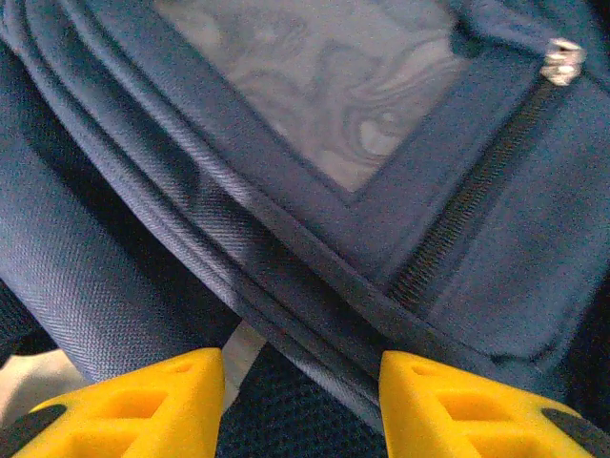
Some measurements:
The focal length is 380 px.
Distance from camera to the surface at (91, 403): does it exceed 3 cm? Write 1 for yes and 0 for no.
1
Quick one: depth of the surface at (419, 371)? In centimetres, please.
Its depth is about 8.0 cm.
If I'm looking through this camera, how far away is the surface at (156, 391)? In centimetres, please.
Looks like 7.2 cm.
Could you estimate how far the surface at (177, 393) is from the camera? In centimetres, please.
Around 6.9 cm.
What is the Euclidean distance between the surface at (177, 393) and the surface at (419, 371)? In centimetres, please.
It's about 4.9 cm.
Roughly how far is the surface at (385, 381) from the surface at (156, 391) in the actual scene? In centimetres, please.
I get 5.1 cm.
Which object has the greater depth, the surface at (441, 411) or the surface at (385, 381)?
Farther: the surface at (385, 381)
